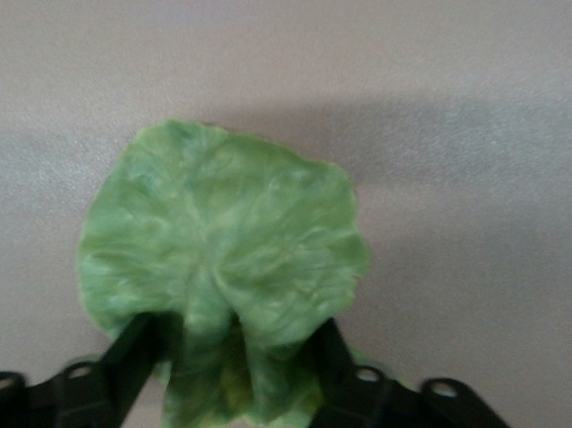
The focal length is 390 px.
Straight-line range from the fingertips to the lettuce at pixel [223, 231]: 6.7 centimeters.
